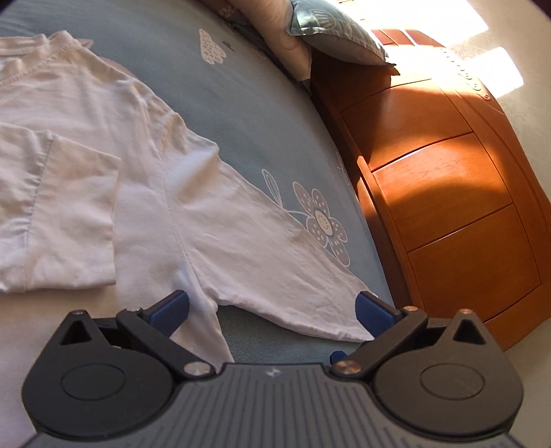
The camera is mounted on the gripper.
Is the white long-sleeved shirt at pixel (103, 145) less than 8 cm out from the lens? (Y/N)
N.
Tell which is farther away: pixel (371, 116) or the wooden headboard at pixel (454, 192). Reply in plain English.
Comparing the wooden headboard at pixel (454, 192) and pixel (371, 116), the more distant object is pixel (371, 116).
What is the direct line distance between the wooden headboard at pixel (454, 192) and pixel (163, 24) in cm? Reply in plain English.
In the real scene, the wooden headboard at pixel (454, 192) and pixel (163, 24) are separated by 75.9 cm, point to point.
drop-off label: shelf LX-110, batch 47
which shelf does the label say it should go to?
shelf LX-110
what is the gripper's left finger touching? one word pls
shirt
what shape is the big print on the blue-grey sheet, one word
flower
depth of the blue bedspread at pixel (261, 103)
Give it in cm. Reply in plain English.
The image puts the blue bedspread at pixel (261, 103) at a depth of 42.2 cm.
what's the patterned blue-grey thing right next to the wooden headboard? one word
pillow
